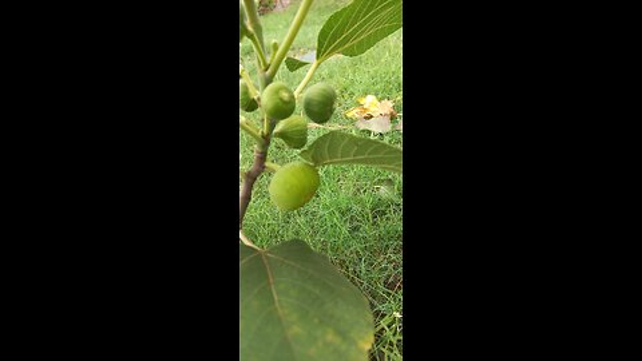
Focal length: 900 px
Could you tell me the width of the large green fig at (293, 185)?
0.04 meters

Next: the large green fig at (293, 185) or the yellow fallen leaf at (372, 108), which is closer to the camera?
The large green fig

